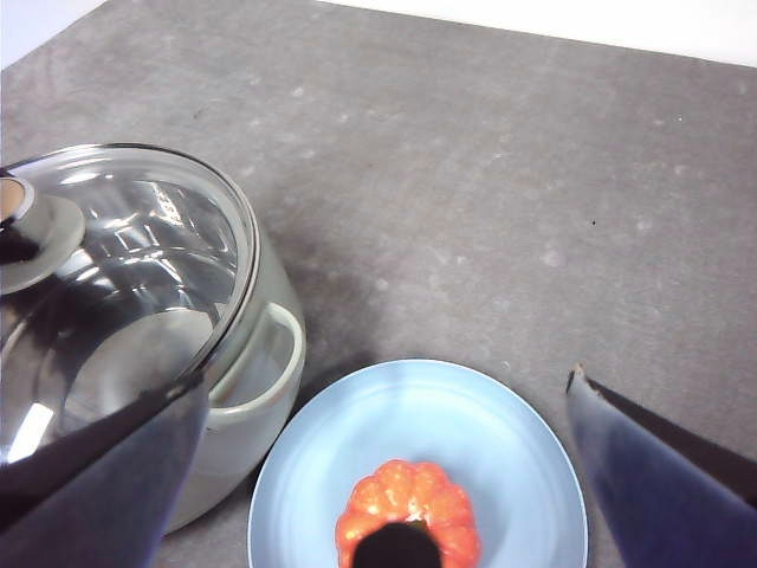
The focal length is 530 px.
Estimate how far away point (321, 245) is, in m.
0.48
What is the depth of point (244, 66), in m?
0.67
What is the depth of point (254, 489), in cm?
36.1
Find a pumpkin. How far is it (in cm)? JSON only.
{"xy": [408, 510], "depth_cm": 28.6}
